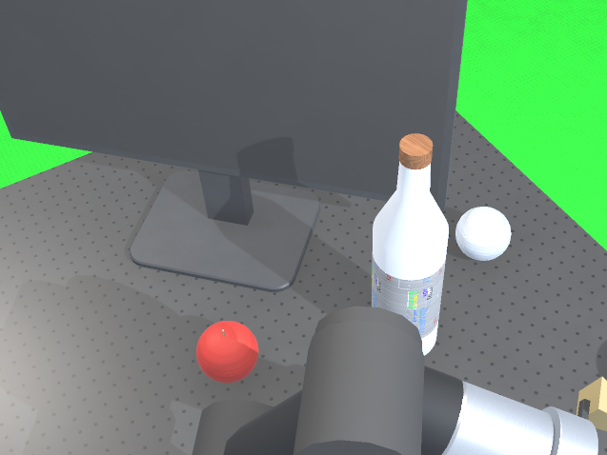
[request] In this picture, how far from the camera is the bottle seen at <411, 244>?
[reply] 33 in.
[request] Checking: how far is the monitor seen at <237, 110> from my camera right now?
[reply] 37 in.
[request] Distance of the ball seen at <483, 233> from the lens?
[reply] 40 in.
[request] Depth of the point at <115, 138> from the viewer?
[reply] 41 in.
